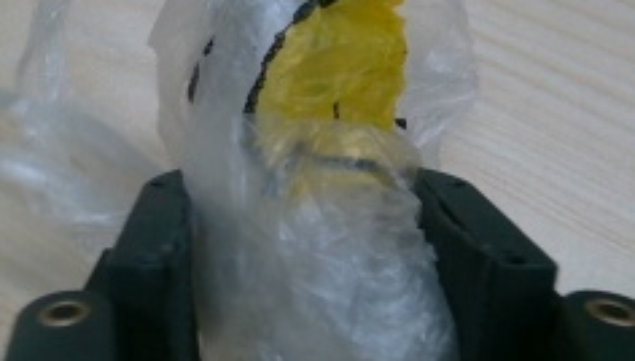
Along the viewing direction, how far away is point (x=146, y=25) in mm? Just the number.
146
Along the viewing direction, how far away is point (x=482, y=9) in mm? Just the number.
165
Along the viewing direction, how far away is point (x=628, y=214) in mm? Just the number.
144
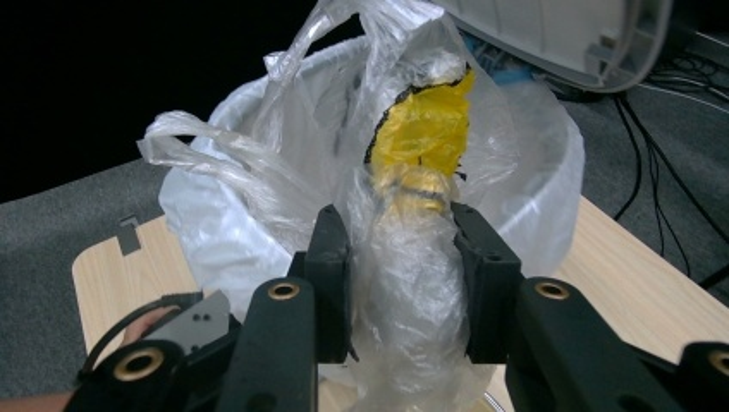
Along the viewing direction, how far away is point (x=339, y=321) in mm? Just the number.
75
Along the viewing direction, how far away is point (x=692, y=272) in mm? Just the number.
1149
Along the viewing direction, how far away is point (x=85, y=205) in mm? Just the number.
1299
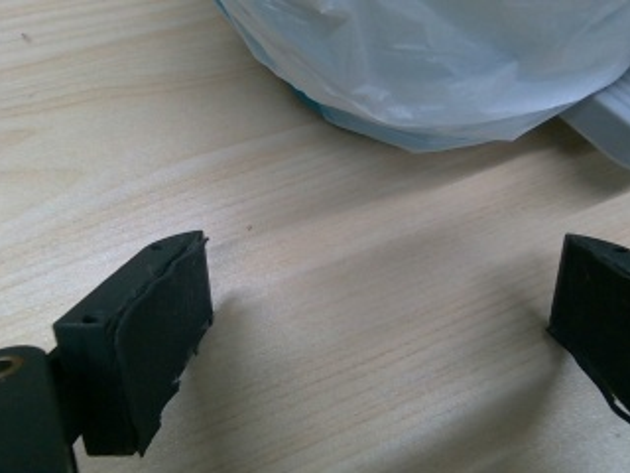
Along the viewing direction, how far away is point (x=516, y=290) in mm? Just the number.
104
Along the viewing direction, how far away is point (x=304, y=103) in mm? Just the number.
136
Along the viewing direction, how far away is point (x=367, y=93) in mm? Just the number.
85
